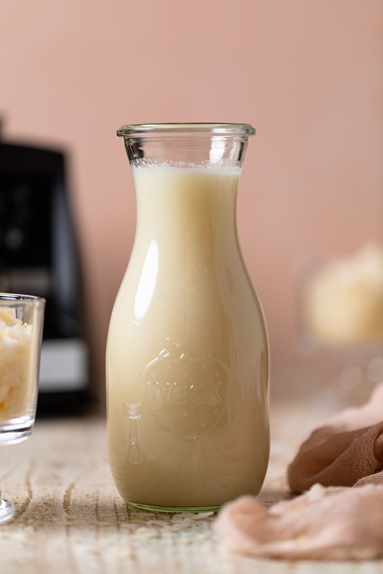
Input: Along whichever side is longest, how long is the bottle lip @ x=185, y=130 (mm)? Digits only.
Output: 66
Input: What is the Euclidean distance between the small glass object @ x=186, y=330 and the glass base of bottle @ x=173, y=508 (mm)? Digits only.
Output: 86
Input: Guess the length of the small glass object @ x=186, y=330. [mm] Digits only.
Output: 186
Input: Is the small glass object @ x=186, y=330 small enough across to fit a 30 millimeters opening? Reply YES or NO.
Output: NO
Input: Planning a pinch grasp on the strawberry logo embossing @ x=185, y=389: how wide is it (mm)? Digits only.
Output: 40
